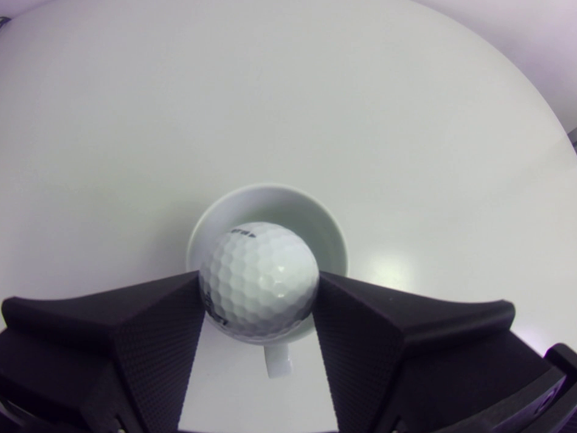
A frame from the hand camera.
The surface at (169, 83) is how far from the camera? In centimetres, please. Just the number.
27.2
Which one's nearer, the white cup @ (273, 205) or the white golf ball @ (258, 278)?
white golf ball
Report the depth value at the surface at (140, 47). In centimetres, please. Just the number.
28.8
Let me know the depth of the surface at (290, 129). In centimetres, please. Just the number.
26.7
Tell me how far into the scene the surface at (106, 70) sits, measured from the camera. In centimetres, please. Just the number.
27.5
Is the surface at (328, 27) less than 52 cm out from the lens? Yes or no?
Yes
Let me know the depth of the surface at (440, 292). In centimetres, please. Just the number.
23.7
